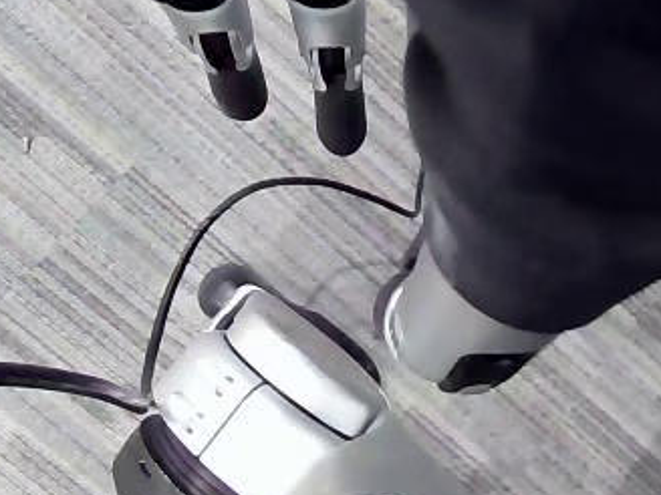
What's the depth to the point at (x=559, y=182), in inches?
About 2.3 in.

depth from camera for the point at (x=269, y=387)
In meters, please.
Looks like 0.237 m.

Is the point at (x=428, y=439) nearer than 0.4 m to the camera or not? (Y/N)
N.

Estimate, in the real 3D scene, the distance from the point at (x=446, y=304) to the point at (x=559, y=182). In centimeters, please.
Roughly 3.9 cm.

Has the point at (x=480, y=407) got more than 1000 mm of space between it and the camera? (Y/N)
N.

